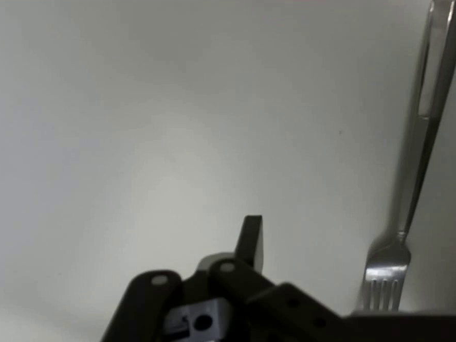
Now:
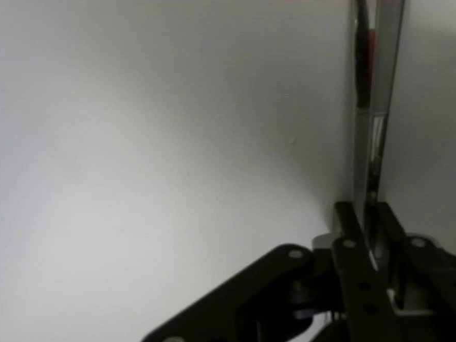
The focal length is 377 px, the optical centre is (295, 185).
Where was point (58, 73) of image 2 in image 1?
[161, 85]
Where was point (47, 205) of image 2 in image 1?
[147, 188]
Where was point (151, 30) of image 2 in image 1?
[232, 49]
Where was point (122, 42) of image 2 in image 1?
[210, 60]
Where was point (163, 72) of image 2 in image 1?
[239, 81]
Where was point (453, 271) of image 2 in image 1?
on the gripper
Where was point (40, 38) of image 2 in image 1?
[150, 59]
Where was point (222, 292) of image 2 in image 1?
on the gripper
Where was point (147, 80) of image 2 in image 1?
[228, 88]
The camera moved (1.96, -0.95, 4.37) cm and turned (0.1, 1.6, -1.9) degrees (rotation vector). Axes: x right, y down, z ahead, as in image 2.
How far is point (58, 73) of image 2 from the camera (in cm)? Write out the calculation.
Match in image 1: (161, 85)
Lens distortion: small
With the camera's turn undone = (161, 85) rotated by (-0.1, -1.6, 1.9) degrees = (153, 80)
Shift in x = 153 − 58 = 95 px
Pixels from centre = 153 − 295 = -142 px
Depth = (focal length × move right − pixels from centre × move ahead) / shift = (377 × 1.96 − (-142) × 4.37) / 95 = (738.92 − (-620.54)) / 95 = 1359.46 / 95 = 14.3 cm
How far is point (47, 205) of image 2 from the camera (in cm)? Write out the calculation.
Match in image 1: (147, 188)
Lens distortion: small
With the camera's turn undone = (147, 188) rotated by (-0.1, -1.6, 1.9) degrees = (135, 184)
Shift in x = 135 − 47 = 88 px
Pixels from centre = 135 − 295 = -160 px
Depth = (focal length × move right − pixels from centre × move ahead) / shift = (377 × 1.96 − (-160) × 4.37) / 88 = (738.92 − (-699.2)) / 88 = 1438.12 / 88 = 16.3 cm
